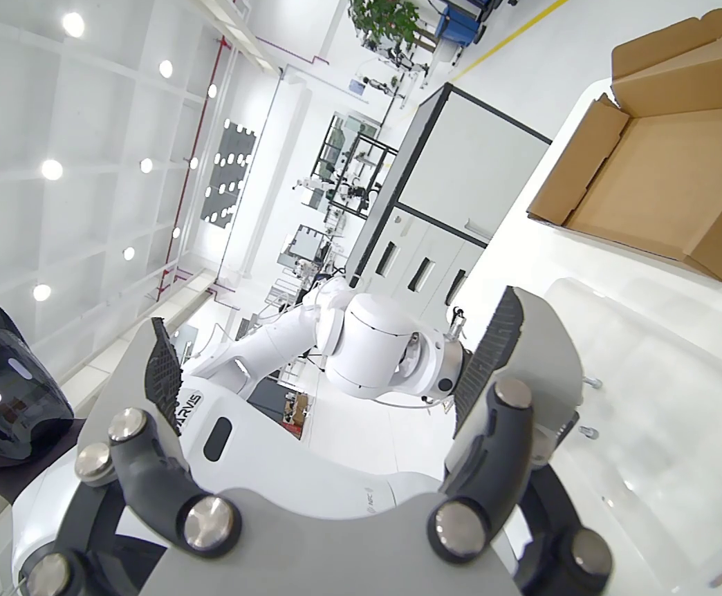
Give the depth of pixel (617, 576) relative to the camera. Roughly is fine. Somewhere near 31 cm.
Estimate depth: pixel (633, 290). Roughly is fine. It's roughly 43 cm from the lens.
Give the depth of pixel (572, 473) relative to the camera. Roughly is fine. That's 40 cm.
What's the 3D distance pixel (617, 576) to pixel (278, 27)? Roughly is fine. Somewhere around 677 cm.
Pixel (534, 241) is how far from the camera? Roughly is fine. Pixel (534, 241) sits about 67 cm away.
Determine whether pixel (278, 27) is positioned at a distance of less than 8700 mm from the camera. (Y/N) Y
